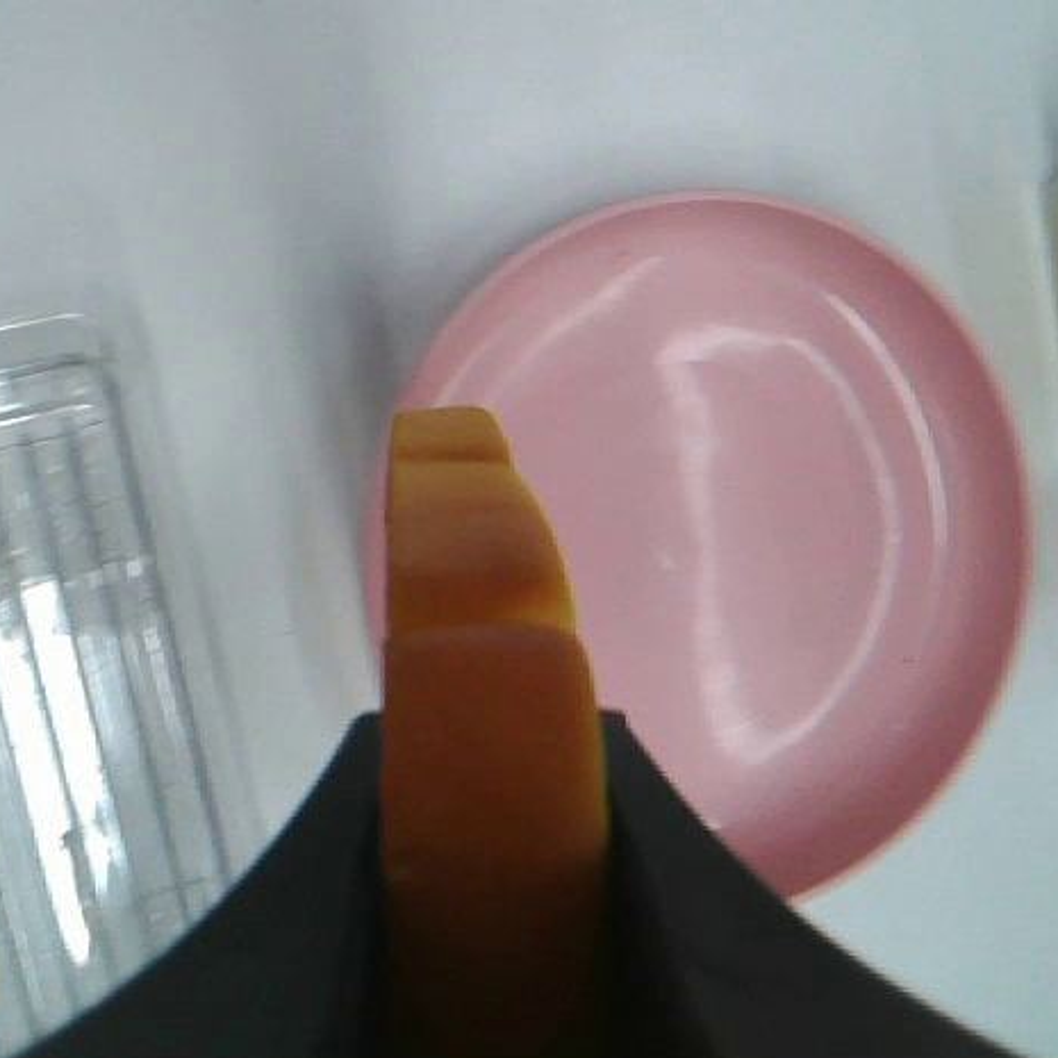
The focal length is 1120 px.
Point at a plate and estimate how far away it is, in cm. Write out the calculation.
Position in the image: (761, 431)
Edge pixels: (580, 219), (955, 764)
Size in pixels = sqrt((955 - 580)^2 + (764 - 219)^2) = 662 px
Real size ≈ 19.9 cm
Distance = focal length * real size / size in pixels = 1120 * 19.9 / 662 = 33.7 cm
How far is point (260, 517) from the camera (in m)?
0.32
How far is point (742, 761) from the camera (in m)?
0.35
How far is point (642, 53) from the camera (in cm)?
34.3
